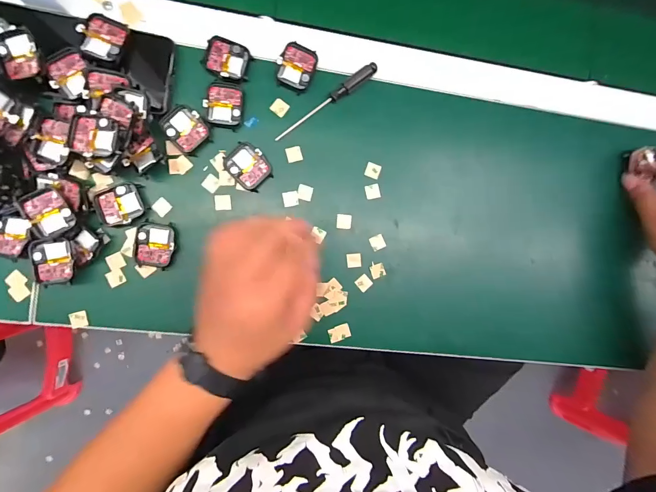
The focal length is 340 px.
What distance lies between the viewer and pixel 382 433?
31.9 centimetres

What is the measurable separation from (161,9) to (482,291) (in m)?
0.474

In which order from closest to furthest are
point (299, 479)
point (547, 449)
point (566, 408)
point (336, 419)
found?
point (299, 479)
point (336, 419)
point (547, 449)
point (566, 408)

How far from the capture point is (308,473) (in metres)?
0.261

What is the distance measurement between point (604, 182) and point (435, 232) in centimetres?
22.3

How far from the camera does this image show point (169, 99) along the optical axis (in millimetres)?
340

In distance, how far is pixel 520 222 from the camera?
1.387ft

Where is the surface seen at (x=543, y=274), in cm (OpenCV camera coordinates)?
(27.7, 3.6, 43.6)

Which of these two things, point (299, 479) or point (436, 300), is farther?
point (436, 300)

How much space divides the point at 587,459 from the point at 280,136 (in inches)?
37.67

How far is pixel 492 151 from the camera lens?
1.328ft

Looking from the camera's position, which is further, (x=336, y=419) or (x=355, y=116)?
(x=355, y=116)

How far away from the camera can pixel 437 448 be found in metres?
0.314

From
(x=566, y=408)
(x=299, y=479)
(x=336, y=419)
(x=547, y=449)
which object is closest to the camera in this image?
(x=299, y=479)

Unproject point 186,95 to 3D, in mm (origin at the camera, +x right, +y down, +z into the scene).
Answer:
(-142, -151, 341)

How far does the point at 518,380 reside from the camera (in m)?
0.873

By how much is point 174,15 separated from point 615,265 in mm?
587

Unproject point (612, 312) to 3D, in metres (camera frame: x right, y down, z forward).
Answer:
(0.367, 0.085, 0.438)

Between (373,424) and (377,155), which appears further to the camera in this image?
(377,155)

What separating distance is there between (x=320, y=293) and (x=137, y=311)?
7.45 inches

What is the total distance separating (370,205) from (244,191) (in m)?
0.137

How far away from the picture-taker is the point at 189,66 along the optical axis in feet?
1.126

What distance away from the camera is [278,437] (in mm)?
305
